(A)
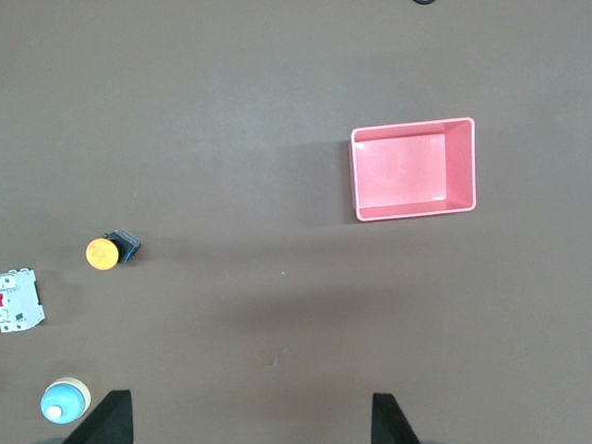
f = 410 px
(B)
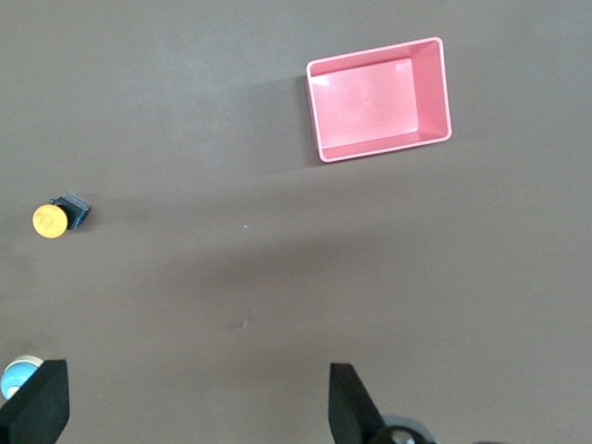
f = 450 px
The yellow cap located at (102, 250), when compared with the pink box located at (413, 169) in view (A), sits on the left.
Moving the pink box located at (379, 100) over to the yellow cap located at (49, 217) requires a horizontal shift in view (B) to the left.
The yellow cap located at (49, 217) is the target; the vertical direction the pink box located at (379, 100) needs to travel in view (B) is down.
